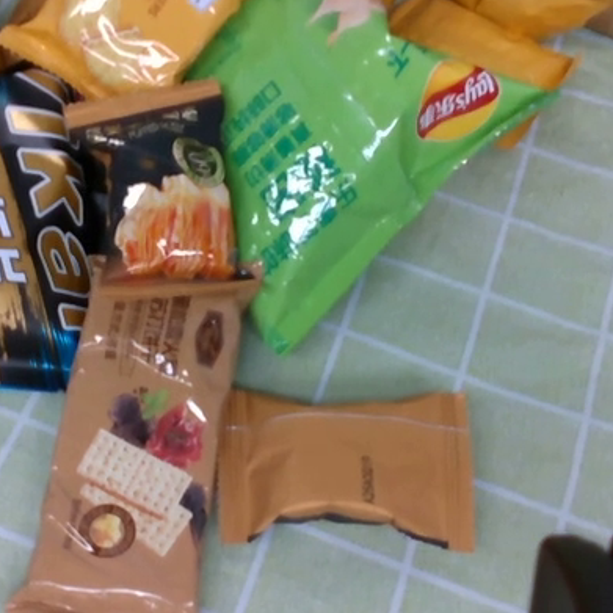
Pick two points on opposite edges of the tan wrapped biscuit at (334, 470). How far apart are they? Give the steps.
Actual span ≈ 8.5 cm
Edges: (218, 469), (472, 472)
Apparent span = √((472 − 218)² + (472 − 469)²) = 254 px
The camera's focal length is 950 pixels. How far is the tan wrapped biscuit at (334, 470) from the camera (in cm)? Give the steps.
Distance from the camera = focal length × actual span ÷ apparent span = 950 × 8.5 ÷ 254 = 31.8 cm
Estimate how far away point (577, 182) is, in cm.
40.1
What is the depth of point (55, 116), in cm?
34.3
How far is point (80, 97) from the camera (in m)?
0.351
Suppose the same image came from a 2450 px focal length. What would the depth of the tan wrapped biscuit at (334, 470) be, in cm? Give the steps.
Distance from the camera = focal length × actual span ÷ apparent span = 2450 × 8.5 ÷ 254 = 82.0 cm
